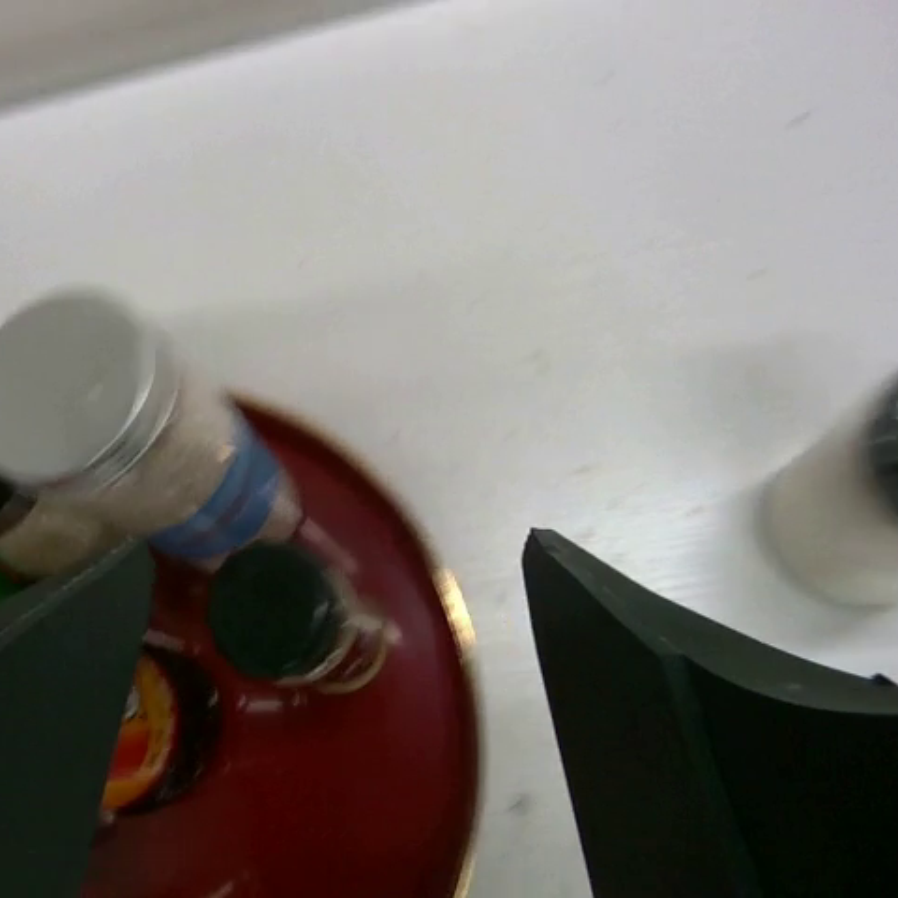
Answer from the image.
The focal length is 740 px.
Which way is the black cap near (x=275, y=616) from the gripper, left or right?
1) left
2) right
1) left
Please estimate the fingertips' distance from the red tray near (x=330, y=796).
1) 112.3 cm
2) 18.6 cm
3) 61.6 cm
4) 33.8 cm
2) 18.6 cm
Estimate how much forward motion is left before the fingertips draw level with the black cap near (x=275, y=616).
1) 2.1 cm
2) 4.1 cm
1) 2.1 cm
